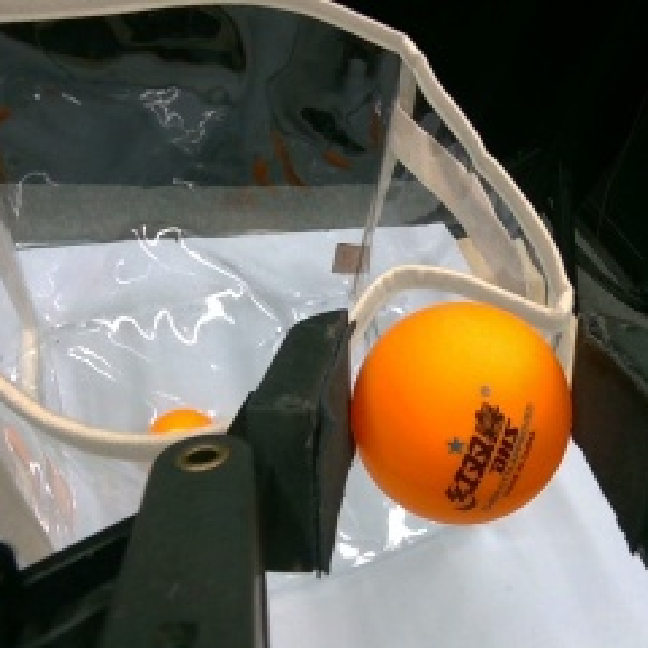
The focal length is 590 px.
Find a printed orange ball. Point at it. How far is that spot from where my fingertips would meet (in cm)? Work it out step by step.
Where the fingertips would meet: pixel (461, 357), depth ≈ 11.2 cm
Printed orange ball: pixel (463, 411), depth ≈ 7.6 cm
Forward = object depth - fingertip depth = 7.6 - 11.2 = -3.6 cm
Right of the fingertips ≈ -0.3 cm
Down from the fingertips ≈ 0.5 cm
Total distance = sqrt(forward^2 + right^2 + down^2) = sqrt((-3.6)^2 + (-0.3)^2 + 0.5^2) = 3.6 cm
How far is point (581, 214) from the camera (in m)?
1.583
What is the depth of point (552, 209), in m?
1.534
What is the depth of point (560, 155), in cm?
142.9
